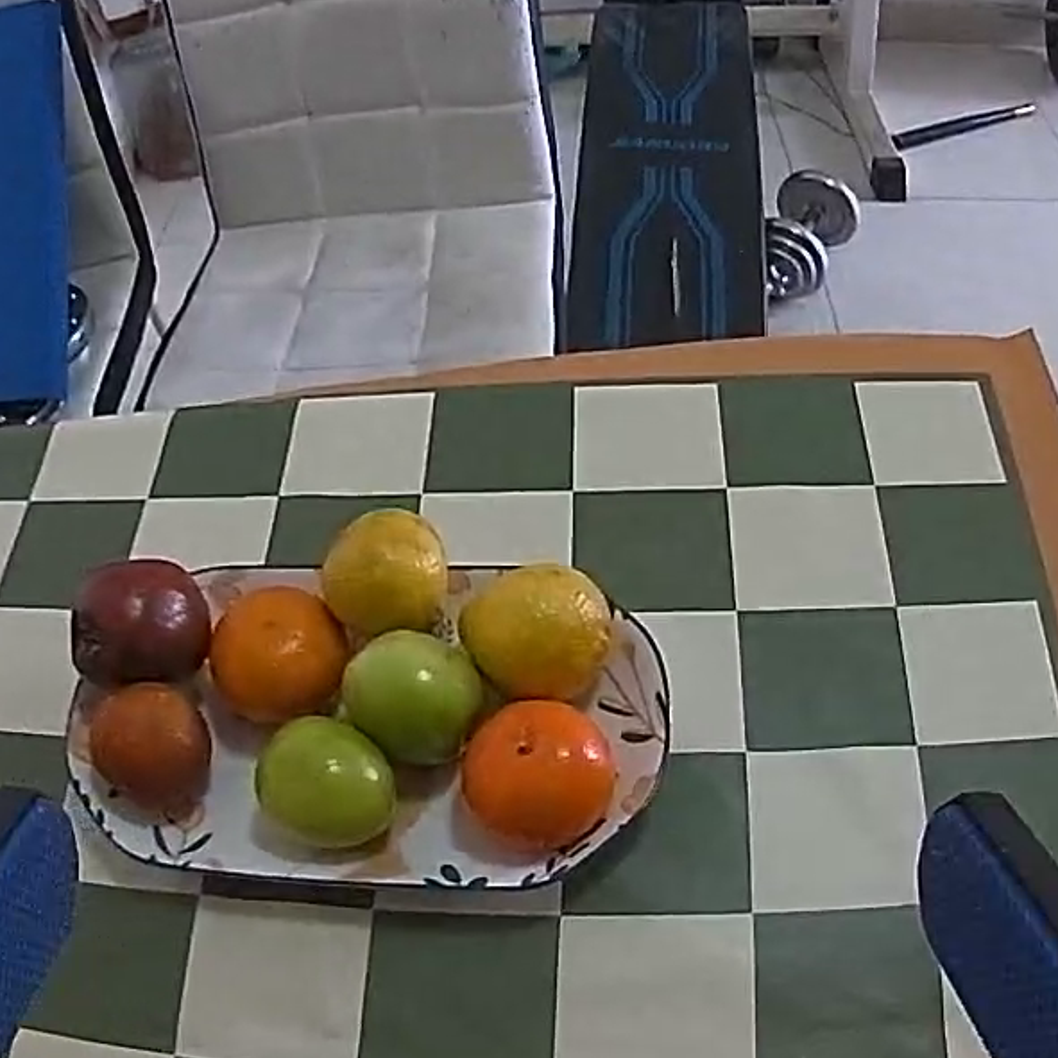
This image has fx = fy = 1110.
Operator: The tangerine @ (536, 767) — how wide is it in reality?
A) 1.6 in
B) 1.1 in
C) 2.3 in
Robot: C
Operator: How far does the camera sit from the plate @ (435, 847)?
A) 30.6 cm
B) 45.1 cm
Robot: B
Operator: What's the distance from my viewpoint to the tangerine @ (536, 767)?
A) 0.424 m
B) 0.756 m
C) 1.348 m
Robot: A
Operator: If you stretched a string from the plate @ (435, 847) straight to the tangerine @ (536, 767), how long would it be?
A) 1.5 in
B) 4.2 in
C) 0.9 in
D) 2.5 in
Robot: D
